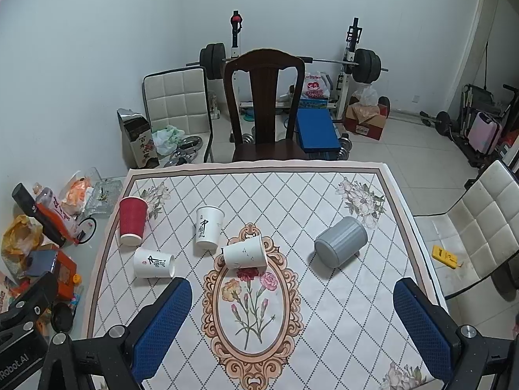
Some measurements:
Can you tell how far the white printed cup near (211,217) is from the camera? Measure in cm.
54.1
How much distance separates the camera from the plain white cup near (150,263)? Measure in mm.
457
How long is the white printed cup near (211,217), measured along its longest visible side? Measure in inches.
4.0
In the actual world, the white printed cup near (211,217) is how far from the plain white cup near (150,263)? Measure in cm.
18.0
